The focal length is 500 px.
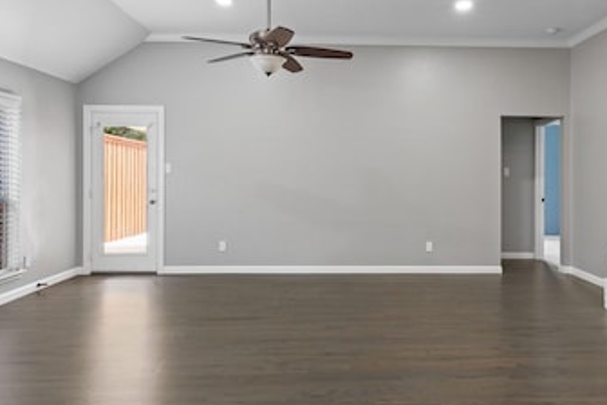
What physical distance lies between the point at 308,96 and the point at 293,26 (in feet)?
2.98

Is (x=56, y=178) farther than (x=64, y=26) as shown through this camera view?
Yes

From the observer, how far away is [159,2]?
512 cm

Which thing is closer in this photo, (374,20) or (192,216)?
(374,20)

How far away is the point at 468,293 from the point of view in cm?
521

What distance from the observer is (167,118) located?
254 inches

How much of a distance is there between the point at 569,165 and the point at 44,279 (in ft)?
21.2

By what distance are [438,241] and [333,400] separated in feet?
12.7

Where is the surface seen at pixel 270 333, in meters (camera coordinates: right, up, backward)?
(-0.24, -1.02, -4.06)

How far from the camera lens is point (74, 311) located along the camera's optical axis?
193 inches

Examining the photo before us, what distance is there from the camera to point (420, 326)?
413 centimetres

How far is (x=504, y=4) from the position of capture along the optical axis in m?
4.81

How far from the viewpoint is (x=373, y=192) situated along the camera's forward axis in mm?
6342

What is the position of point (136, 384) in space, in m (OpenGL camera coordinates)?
(-0.97, -1.07, -3.16)

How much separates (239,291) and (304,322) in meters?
1.38

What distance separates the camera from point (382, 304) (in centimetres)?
486

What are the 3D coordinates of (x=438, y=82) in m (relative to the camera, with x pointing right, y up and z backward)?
(1.74, 1.54, -6.23)

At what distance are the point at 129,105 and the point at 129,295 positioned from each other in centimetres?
242

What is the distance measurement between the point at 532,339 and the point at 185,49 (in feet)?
16.8

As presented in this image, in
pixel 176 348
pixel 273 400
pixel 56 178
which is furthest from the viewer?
pixel 56 178

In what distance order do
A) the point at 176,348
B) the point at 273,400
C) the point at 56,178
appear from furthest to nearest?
the point at 56,178 > the point at 176,348 > the point at 273,400

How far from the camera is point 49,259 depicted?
614 centimetres

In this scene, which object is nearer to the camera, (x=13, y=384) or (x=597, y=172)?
(x=13, y=384)
